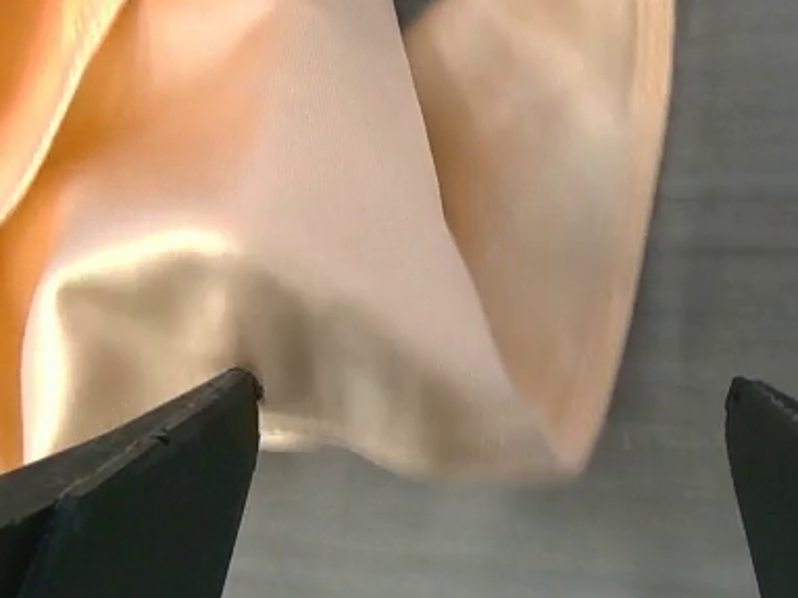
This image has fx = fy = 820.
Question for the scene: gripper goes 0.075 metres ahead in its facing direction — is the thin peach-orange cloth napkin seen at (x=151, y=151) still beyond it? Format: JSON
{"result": false}
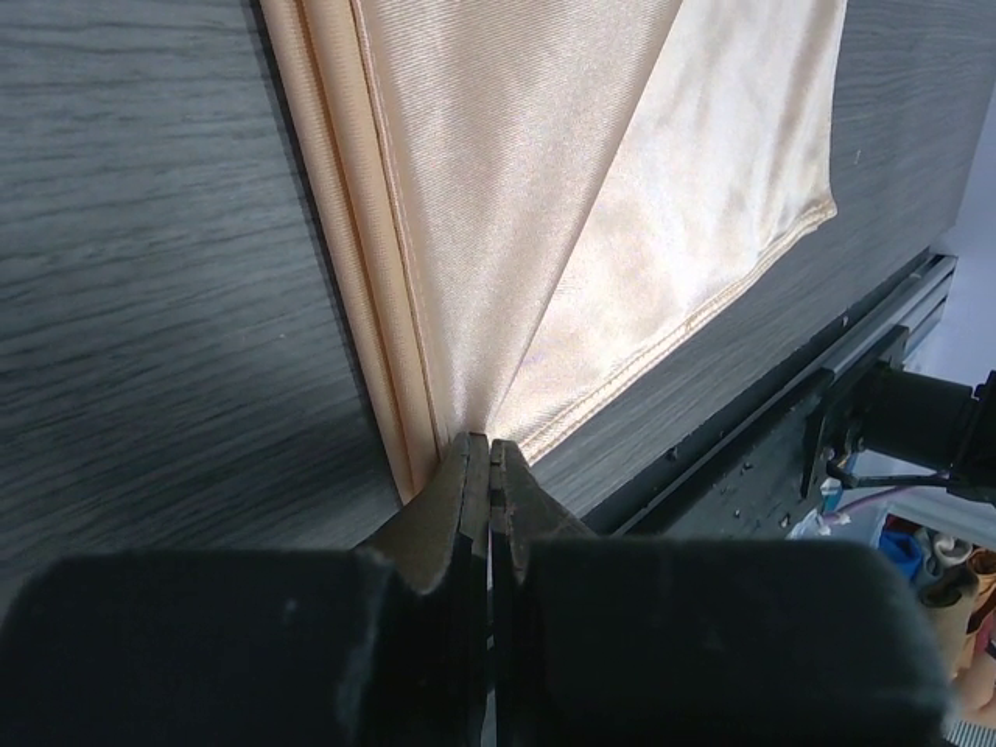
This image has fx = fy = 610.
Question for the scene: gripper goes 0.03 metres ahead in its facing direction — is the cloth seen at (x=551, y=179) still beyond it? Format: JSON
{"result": true}
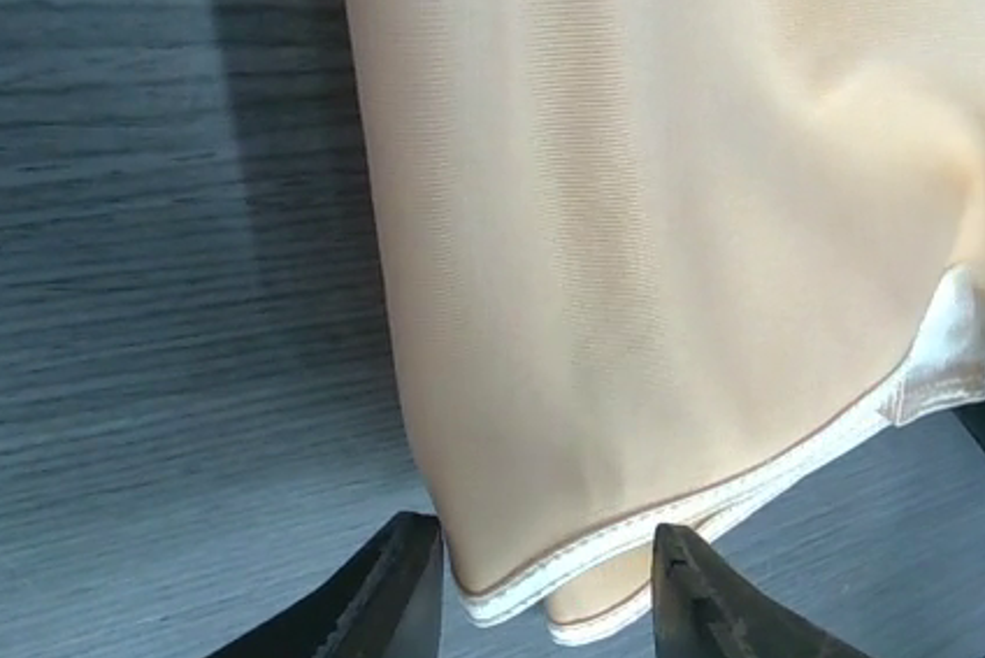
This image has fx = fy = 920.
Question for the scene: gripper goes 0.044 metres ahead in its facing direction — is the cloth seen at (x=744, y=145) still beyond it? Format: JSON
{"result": true}
